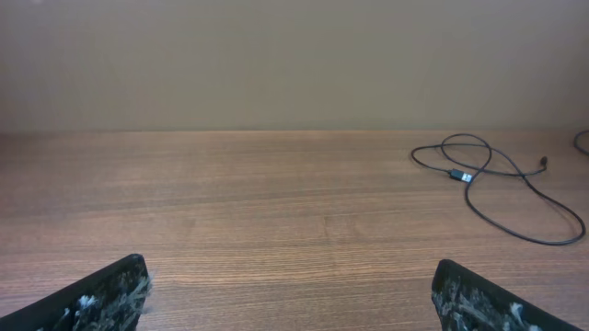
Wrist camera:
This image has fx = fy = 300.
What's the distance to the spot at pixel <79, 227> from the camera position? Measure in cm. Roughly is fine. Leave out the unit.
36
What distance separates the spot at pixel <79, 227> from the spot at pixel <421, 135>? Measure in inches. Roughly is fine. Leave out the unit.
24
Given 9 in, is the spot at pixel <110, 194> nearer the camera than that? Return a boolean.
false
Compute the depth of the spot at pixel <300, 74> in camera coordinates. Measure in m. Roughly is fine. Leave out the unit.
0.59
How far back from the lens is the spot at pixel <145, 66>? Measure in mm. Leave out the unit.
552
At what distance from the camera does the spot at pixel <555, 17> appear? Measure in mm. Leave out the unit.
568
